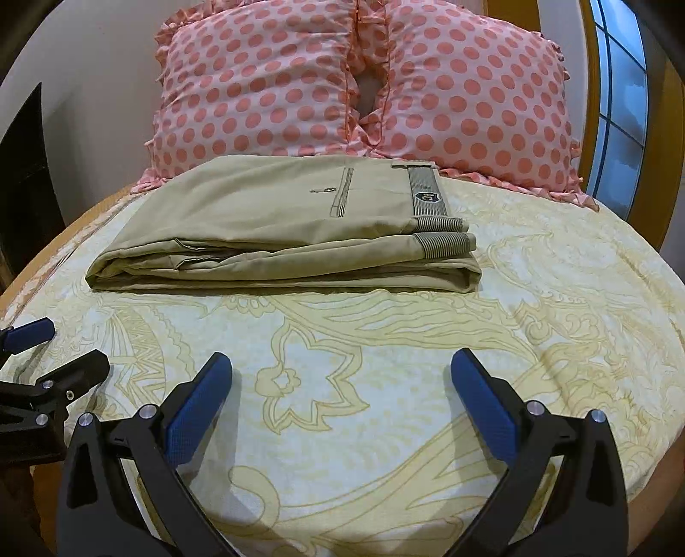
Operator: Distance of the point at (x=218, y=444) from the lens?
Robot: 8.3 centimetres
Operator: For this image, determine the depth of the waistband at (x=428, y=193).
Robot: 23.4 centimetres
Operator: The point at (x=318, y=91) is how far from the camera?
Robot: 35.7 centimetres
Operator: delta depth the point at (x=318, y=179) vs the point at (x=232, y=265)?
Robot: 11.8 centimetres
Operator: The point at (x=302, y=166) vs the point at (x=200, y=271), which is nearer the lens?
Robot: the point at (x=200, y=271)
